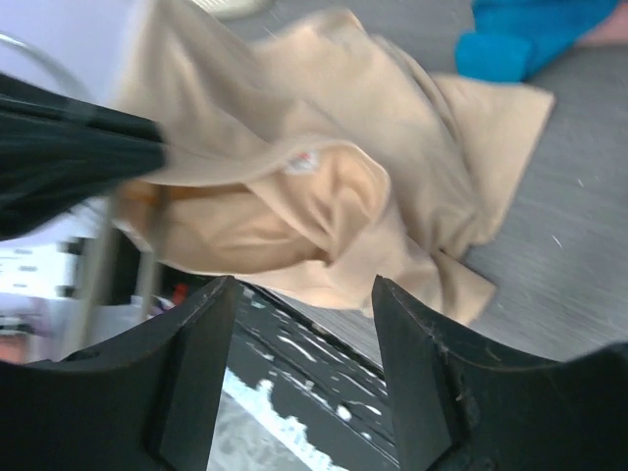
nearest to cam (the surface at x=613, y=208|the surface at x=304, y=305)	The surface at x=613, y=208.
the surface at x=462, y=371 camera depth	65mm.
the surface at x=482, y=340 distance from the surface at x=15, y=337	895mm.
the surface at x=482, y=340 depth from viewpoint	85mm.
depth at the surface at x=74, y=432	54mm.
